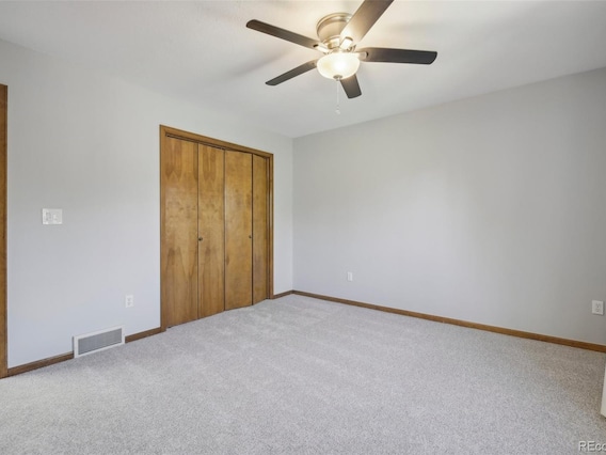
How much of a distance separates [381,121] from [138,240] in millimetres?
3097

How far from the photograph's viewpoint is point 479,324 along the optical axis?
3148 mm

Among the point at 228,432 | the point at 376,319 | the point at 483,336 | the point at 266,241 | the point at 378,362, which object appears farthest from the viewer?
the point at 266,241

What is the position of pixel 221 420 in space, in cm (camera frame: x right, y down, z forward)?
(-47, 111, 174)

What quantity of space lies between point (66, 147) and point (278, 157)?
8.56ft

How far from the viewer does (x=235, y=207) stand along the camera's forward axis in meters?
4.01

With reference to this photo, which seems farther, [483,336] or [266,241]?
[266,241]

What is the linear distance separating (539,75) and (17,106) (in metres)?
4.26

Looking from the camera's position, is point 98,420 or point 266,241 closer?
point 98,420

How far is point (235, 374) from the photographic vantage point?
2.26 meters

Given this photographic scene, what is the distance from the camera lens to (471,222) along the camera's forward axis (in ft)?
10.5

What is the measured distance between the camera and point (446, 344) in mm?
2782

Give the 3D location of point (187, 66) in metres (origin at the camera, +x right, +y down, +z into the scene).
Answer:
(-0.97, -1.35, 2.54)

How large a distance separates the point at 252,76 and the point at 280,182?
198 centimetres

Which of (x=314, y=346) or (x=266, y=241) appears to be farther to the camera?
(x=266, y=241)

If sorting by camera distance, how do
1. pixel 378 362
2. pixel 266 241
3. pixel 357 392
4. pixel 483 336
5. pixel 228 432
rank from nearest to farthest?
pixel 228 432 < pixel 357 392 < pixel 378 362 < pixel 483 336 < pixel 266 241

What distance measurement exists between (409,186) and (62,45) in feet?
11.3

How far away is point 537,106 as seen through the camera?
2.83 meters

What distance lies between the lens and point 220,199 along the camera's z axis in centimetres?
381

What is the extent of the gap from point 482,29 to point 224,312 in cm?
372

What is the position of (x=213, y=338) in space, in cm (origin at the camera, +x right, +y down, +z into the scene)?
(-87, 108, 297)

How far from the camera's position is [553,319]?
2781 mm

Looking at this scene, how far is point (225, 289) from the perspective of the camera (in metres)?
3.89
